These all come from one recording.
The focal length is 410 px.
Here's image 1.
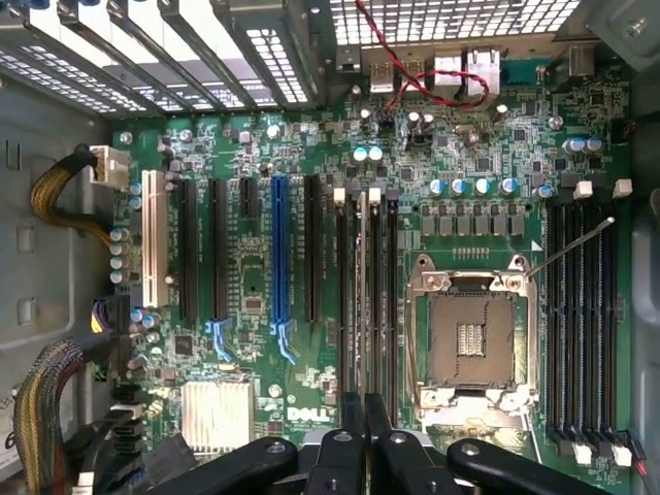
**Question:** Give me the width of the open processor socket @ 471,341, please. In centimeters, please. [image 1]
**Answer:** 7.7cm.

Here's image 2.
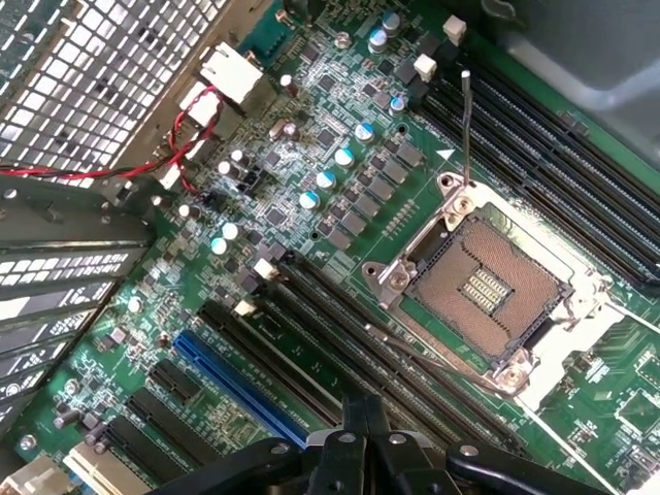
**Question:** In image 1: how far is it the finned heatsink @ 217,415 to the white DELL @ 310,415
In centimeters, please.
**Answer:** 5.9cm.

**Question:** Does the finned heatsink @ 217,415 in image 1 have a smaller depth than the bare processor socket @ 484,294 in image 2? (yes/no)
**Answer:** No.

